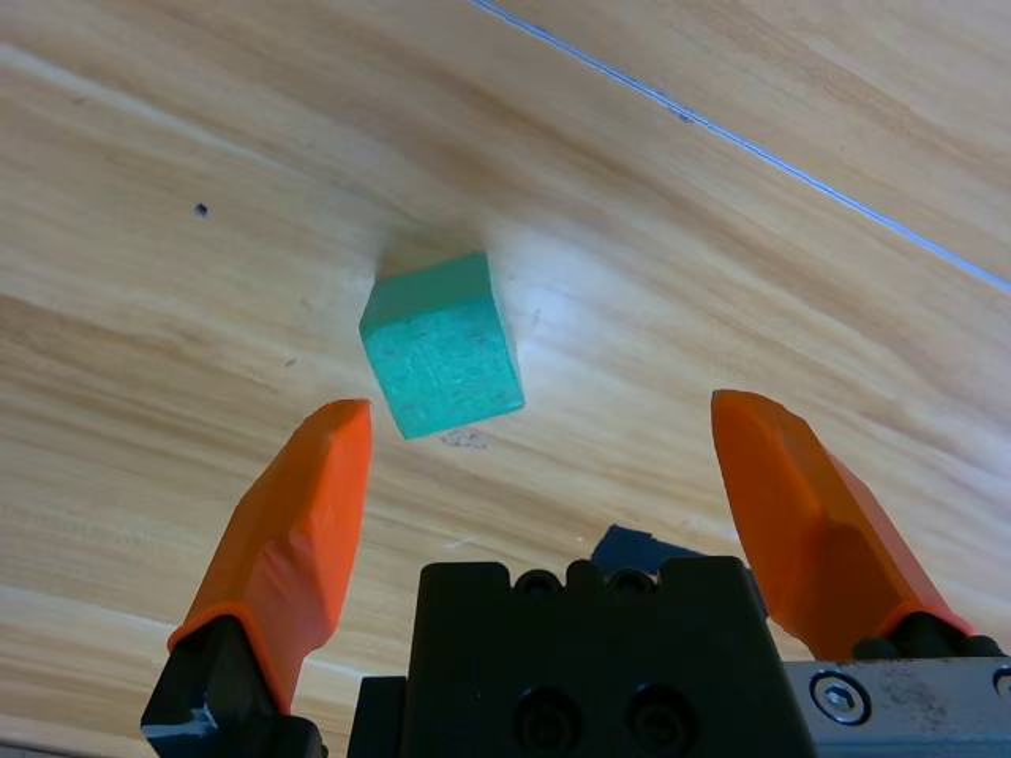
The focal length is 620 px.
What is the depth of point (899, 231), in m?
0.214
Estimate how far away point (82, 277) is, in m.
0.204
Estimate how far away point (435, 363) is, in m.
0.183
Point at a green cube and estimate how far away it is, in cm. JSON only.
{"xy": [439, 351], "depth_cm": 18.1}
